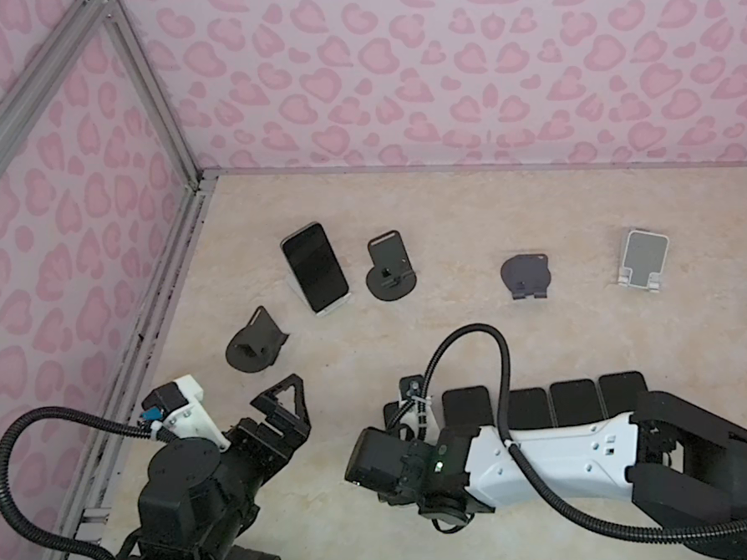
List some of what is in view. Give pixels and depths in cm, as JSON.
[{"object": "dark round front phone stand", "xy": [256, 348], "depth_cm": 92.2}, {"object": "aluminium diagonal frame beam", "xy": [38, 76], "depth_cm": 79.1}]
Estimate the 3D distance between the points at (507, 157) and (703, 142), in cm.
38.4
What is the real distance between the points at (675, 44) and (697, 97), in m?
0.131
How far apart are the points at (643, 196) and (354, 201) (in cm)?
55.1
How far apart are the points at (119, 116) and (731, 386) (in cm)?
105.6
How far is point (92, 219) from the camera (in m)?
0.955
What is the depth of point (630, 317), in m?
1.022
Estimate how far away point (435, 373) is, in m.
0.777
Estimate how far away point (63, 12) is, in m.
0.879
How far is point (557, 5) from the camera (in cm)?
100.7
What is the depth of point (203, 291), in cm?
105.3
